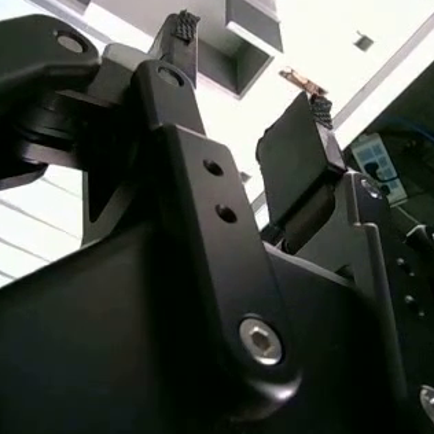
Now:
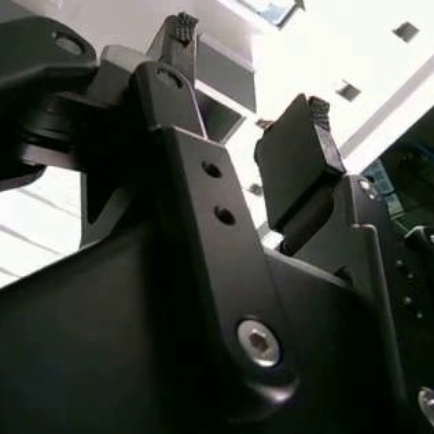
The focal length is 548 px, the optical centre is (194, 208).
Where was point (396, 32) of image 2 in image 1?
out of view
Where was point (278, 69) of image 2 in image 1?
[301, 18]
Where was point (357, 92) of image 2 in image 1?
[371, 43]
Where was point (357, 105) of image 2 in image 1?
[369, 55]
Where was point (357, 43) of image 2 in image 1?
out of view
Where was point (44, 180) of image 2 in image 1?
hidden
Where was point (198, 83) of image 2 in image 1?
[233, 24]
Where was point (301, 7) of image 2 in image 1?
out of view
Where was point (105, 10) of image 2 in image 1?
out of view
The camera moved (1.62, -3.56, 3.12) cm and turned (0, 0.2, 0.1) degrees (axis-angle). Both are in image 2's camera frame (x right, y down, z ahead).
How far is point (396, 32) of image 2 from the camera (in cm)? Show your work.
Match in image 1: out of view, so can't triangulate
Estimated depth ~ 26.4 cm
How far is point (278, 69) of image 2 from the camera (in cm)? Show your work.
Match in image 1: (301, 18)
Lens distortion: small
With the camera's turn undone = (301, 18) rotated by (0, -0.2, -0.1) degrees = (299, 18)
Parallax in y = 18 - 69 = -51 px
Pixels from centre = 18 - 208 = -190 px
Depth = (focal length * move down - pixels from centre * move ahead) / parallax = (548 * (-3.56) - (-190) * 3.12) / (-51) = (-1950.88 - (-592.8)) / (-51) = -1358.08 / (-51) = 26.6 cm
